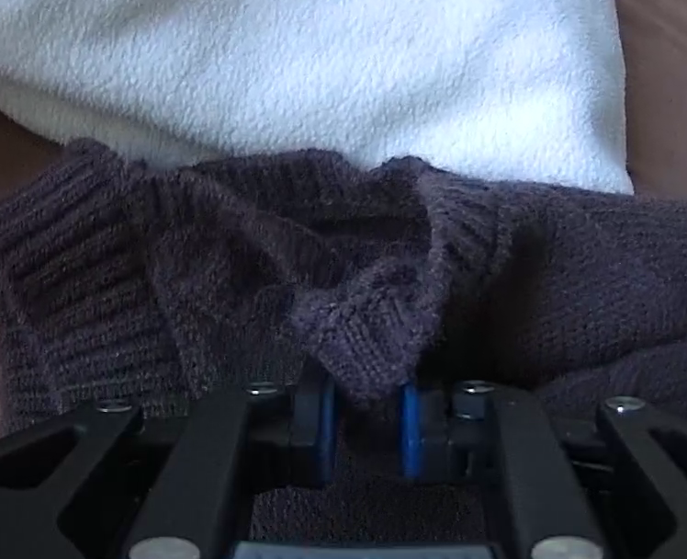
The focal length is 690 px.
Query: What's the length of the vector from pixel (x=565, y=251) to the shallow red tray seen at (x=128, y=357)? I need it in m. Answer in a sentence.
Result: I can't find the shallow red tray in this picture.
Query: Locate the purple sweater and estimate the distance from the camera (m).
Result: (x=675, y=291), 0.186 meters
